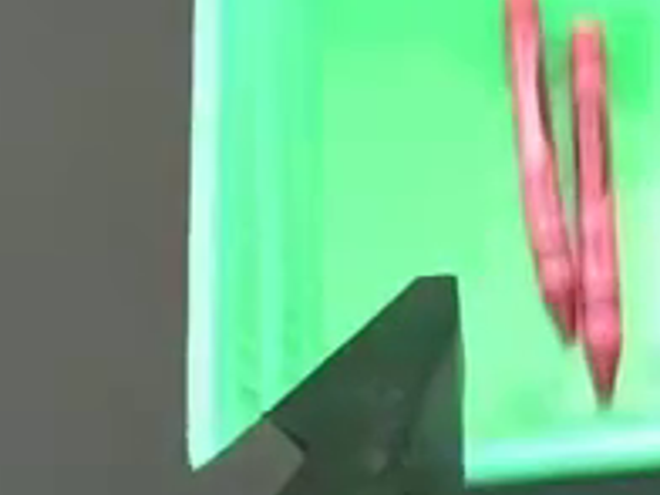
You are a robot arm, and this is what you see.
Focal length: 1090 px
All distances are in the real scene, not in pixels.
distance from point (321,79) to point (109,89) is roughly 55 millimetres
The range from the camera to point (5,69) is 292 millimetres.
The distance from the camera to point (254,382) is 205 millimetres.
The camera is separated from point (351,45) by 272 millimetres.
In this photo, of point (264,200) and point (109,89), the more distant one is point (109,89).
Between point (5,69) and point (75,378), the distance is 86 millimetres.
Going straight from point (264,200) to point (351,45) covers 67 millimetres.
From the viewpoint of this photo, point (321,79) is 270 millimetres away.
